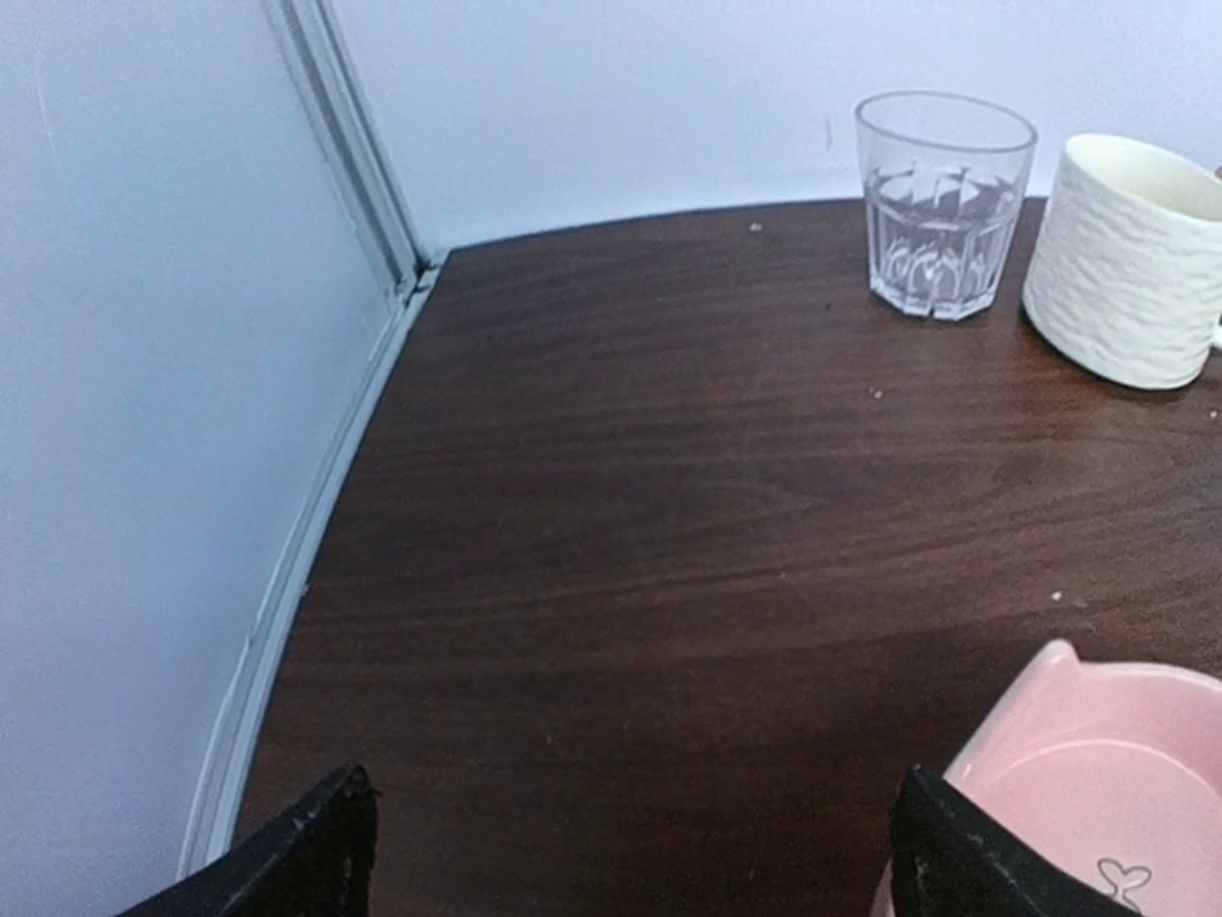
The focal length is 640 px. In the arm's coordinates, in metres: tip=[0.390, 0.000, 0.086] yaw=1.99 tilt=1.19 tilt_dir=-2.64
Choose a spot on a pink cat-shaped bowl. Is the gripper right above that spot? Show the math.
Pink cat-shaped bowl: at (1093, 759)
Where the gripper would land: (687, 874)
Offset right in the picture ≈ 0.112 m
Offset up in the picture ≈ 0.010 m
Picture right, in the arm's axes = (cos(yaw), sin(yaw)) = (cos(1.99), sin(1.99)) = (-0.407, 0.913)
Picture up, in the arm's axes = (-sin(yaw), cos(yaw)) = (-0.913, -0.407)
Move = offset right · picture right + offset up · picture up = 0.112 · (-0.407, 0.913) + 0.010 · (-0.913, -0.407) = (-0.055, 0.098) m
Target = tip + move = (0.390, 0.000) + (-0.055, 0.098) = (0.335, 0.098) m
Distance to move = √((-0.055)² + 0.098²) = 0.112 m
Lined up (within 0.02 m)? 0.112 ≥ 0.02, so no
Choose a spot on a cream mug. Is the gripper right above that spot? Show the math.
Cream mug: at (1121, 291)
Where the gripper would land: (687, 874)
Offset right in the picture ≈ 0.195 m
Offset up in the picture ≈ 0.170 m
Picture right, in the arm's axes = (cos(yaw), sin(yaw)) = (cos(1.99), sin(1.99)) = (-0.407, 0.913)
Picture up, in the arm's axes = (-sin(yaw), cos(yaw)) = (-0.913, -0.407)
Move = offset right · picture right + offset up · picture up = 0.195 · (-0.407, 0.913) + 0.170 · (-0.913, -0.407) = (-0.235, 0.109) m
Target = tip + move = (0.390, 0.000) + (-0.235, 0.109) = (0.155, 0.109) m
Distance to move = √((-0.235)² + 0.109²) = 0.259 m
Lined up (within 0.02 m)? 0.259 ≥ 0.02, so no
